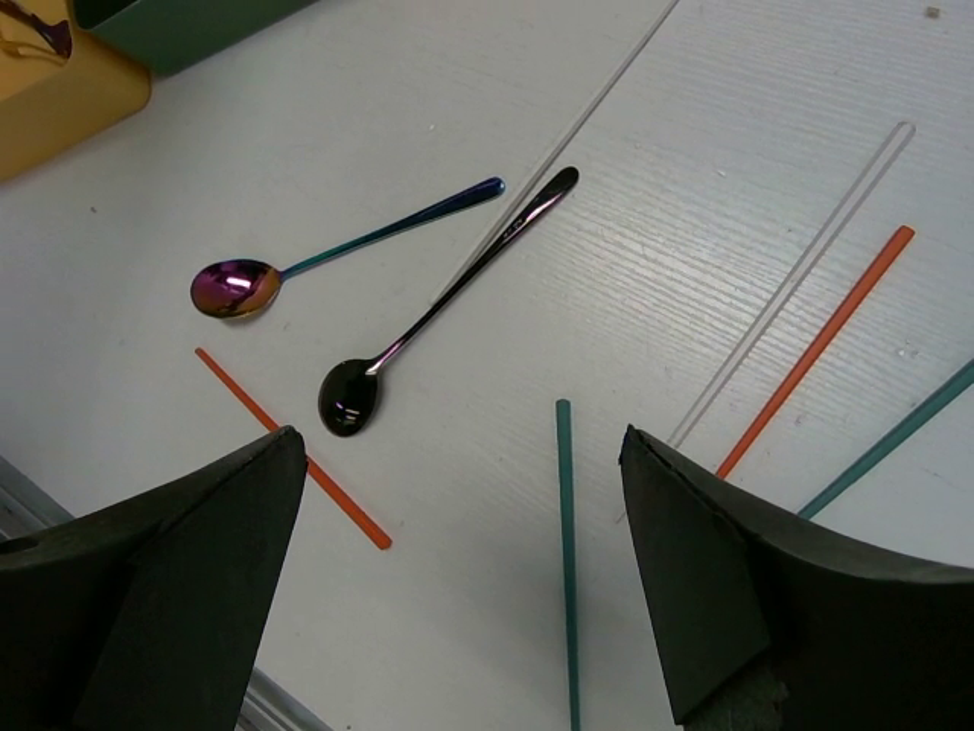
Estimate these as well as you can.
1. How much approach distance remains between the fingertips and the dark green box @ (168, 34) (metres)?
0.328 m
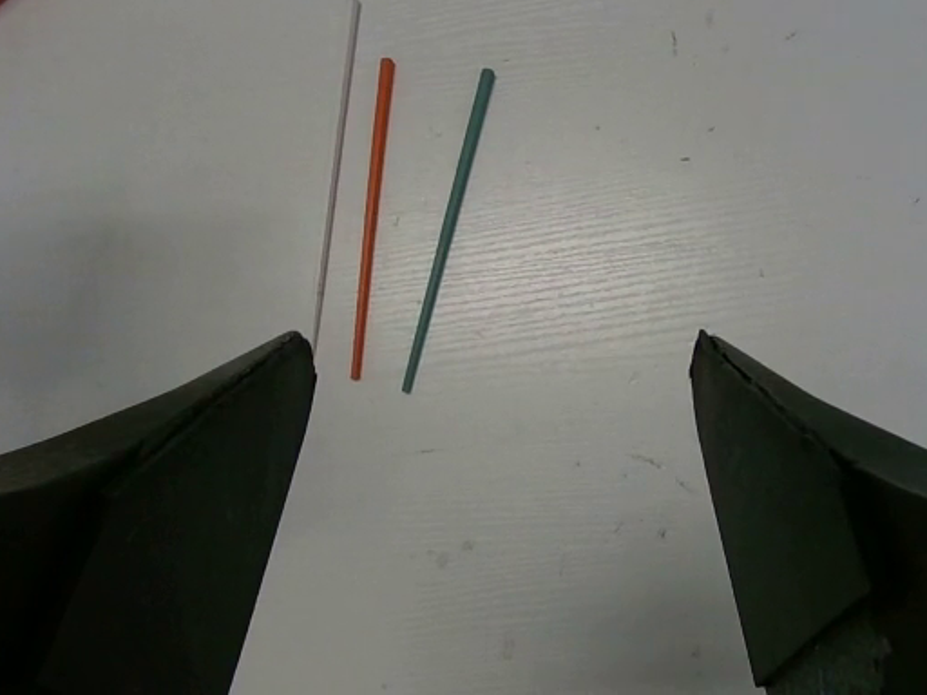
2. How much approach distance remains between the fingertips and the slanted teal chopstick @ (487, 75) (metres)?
0.265 m
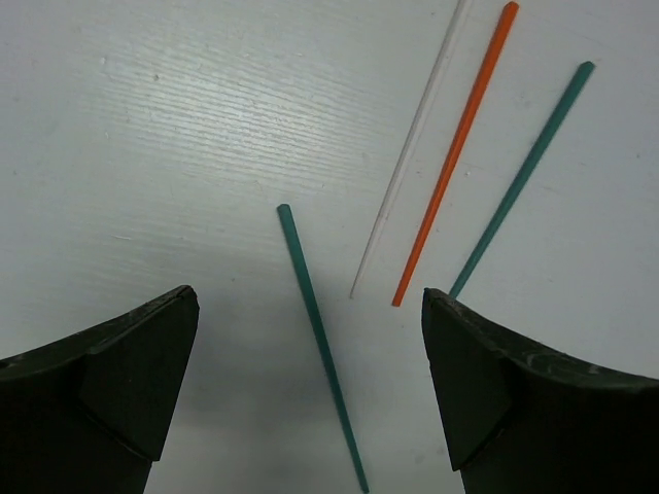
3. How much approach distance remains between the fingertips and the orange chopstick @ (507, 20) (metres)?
0.169 m
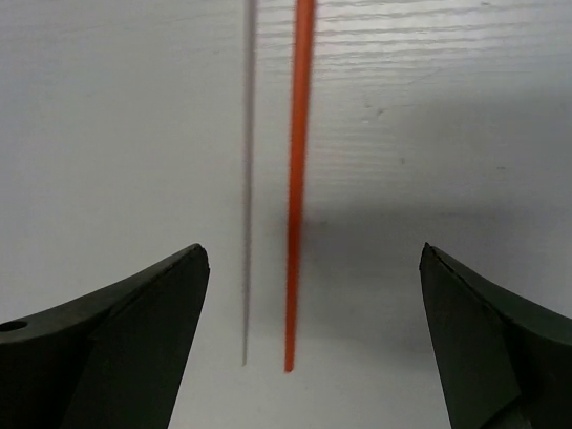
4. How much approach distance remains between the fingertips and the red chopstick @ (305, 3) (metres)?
0.091 m
